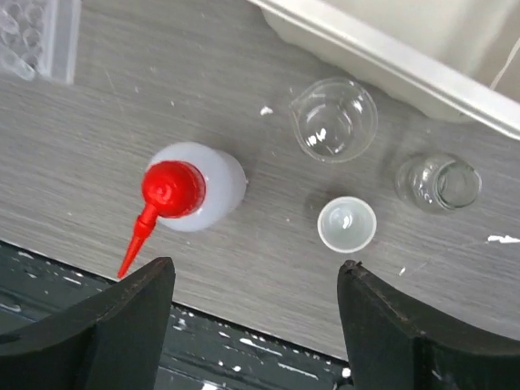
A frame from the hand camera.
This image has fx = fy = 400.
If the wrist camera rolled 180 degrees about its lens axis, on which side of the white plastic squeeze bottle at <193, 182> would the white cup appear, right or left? left
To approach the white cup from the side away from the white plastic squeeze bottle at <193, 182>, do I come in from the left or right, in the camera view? right
